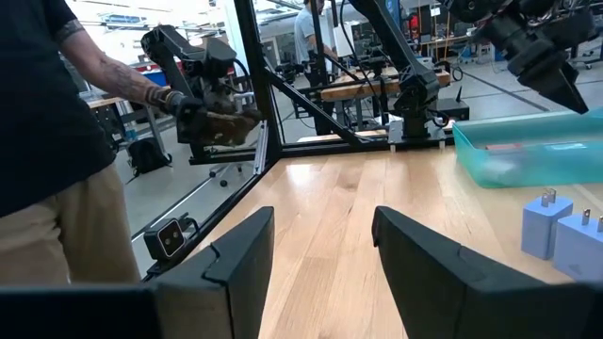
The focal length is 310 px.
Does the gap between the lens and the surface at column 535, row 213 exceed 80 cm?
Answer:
nope
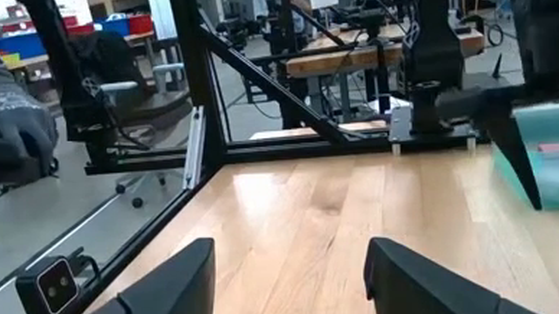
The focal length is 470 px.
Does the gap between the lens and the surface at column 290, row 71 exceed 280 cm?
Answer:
nope
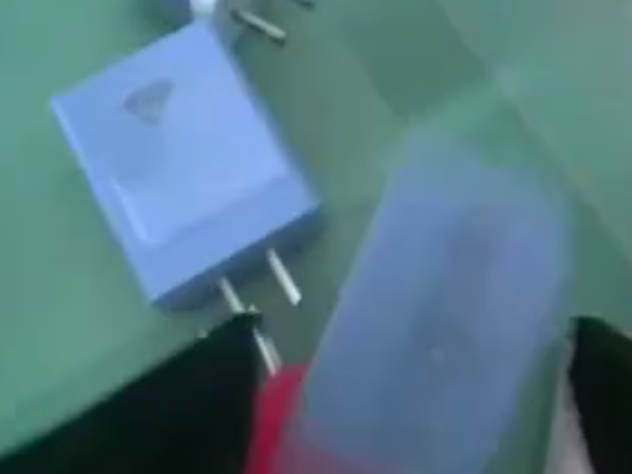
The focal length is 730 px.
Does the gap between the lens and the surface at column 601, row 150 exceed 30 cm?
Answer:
nope
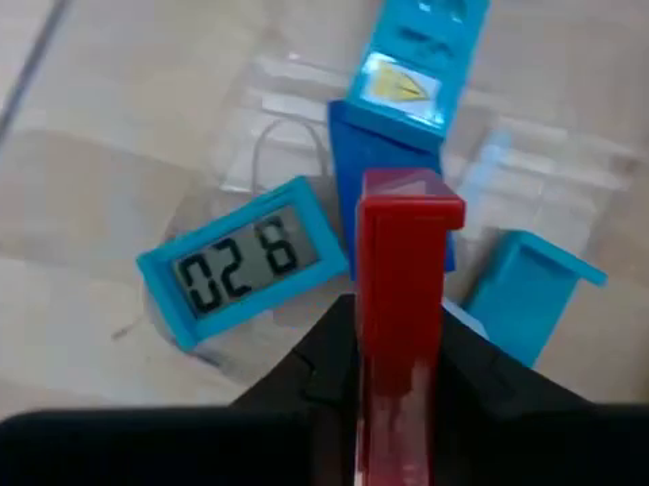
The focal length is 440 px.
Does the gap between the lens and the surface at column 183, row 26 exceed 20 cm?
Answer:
nope
